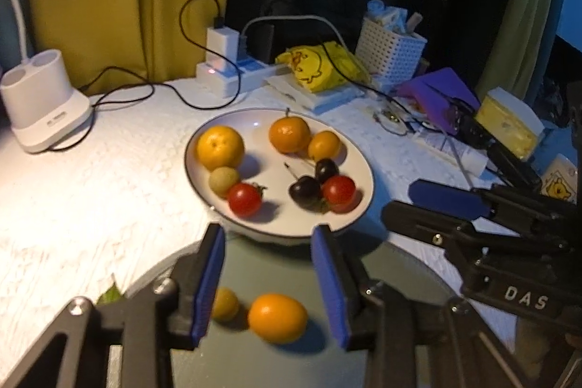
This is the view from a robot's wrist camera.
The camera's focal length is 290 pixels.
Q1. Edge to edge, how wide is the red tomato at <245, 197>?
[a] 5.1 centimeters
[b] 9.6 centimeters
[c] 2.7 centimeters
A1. [c]

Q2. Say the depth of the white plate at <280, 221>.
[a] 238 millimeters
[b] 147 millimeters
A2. [a]

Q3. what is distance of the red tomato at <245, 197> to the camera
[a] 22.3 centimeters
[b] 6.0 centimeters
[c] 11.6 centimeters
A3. [a]

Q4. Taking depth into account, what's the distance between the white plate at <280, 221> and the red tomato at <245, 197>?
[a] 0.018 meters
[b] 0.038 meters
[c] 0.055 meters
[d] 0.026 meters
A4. [b]

